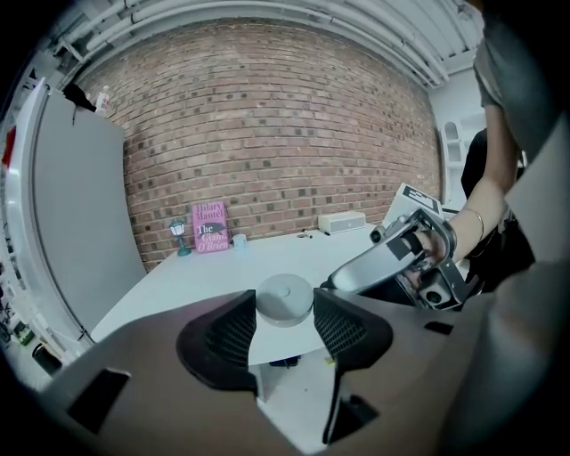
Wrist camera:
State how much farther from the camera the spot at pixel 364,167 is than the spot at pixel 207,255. Around 10.4 in deeper.
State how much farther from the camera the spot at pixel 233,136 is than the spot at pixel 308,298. Around 19.6 in deeper.
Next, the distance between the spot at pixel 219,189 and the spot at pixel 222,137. Straight line: 10.7 in.
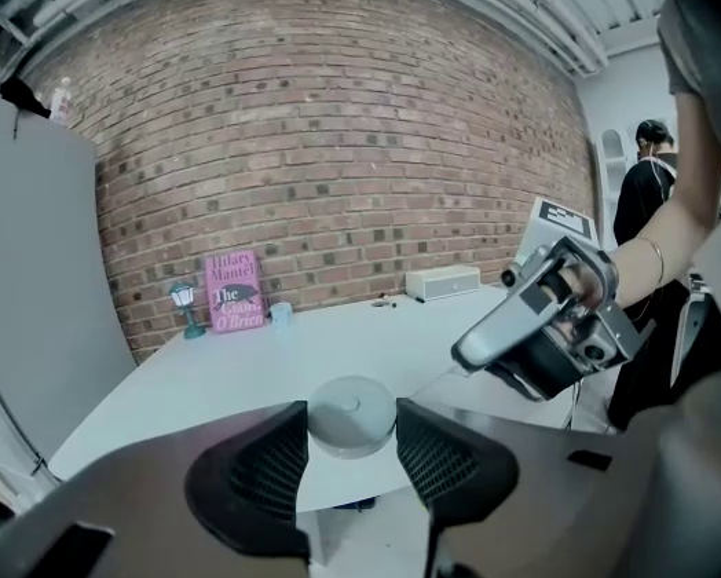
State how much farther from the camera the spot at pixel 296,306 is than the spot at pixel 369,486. Around 21.5 in deeper.
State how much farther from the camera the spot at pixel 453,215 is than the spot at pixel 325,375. Around 18.7 in deeper.
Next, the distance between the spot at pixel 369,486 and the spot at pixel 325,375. Straight line: 8.3 in.
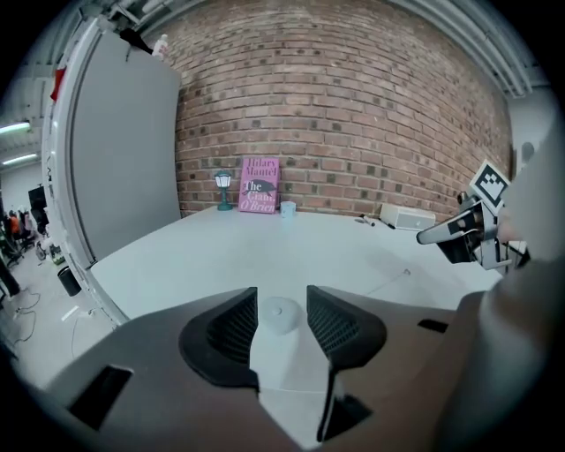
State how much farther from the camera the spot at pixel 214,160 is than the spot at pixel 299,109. Around 4.4 in deeper.
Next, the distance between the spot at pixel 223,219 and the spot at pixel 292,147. Straight line: 16.6 in.
